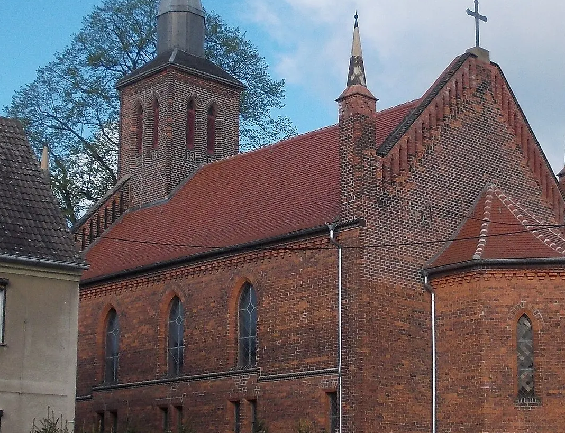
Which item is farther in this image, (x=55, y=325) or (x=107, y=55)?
(x=107, y=55)

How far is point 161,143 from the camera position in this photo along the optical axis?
3941 centimetres

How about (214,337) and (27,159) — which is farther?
(214,337)

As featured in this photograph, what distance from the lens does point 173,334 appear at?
3276cm

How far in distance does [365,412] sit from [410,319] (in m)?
2.69

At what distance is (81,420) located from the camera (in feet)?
115

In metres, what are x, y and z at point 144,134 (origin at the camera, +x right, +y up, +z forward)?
(-4.70, 2.83, 40.25)

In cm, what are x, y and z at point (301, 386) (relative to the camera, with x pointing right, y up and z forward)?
(46, -401, 2777)

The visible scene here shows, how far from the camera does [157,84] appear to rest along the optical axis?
40516mm

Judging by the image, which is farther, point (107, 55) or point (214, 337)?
point (107, 55)

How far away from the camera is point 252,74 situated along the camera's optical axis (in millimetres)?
49126

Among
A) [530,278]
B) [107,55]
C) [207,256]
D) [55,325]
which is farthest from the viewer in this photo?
[107,55]

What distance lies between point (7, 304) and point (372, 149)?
9614 mm

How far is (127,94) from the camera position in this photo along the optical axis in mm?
42005

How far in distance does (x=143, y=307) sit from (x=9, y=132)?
956cm

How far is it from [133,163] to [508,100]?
14.4 meters

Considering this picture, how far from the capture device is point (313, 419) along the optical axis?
1077 inches

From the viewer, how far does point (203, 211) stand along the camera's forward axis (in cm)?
3455

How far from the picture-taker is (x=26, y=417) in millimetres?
21704

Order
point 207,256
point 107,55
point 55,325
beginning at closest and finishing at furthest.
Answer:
point 55,325
point 207,256
point 107,55

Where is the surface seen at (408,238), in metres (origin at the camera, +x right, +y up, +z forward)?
(3.03, -0.53, 27.99)

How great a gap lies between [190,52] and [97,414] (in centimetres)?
1401

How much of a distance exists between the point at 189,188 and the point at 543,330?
49.1ft
